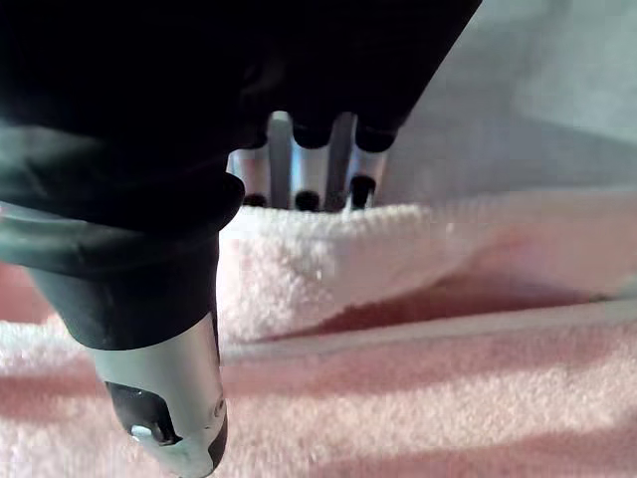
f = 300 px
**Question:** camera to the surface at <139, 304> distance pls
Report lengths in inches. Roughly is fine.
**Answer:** Roughly 2 in

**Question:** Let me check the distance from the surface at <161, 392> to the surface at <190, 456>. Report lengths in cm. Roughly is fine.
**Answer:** Roughly 3 cm

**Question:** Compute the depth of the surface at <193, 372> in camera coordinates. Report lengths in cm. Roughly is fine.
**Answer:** Roughly 7 cm

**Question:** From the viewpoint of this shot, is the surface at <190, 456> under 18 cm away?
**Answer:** Yes

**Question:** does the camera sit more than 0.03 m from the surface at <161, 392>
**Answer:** Yes

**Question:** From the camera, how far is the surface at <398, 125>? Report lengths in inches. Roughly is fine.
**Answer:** Roughly 4 in

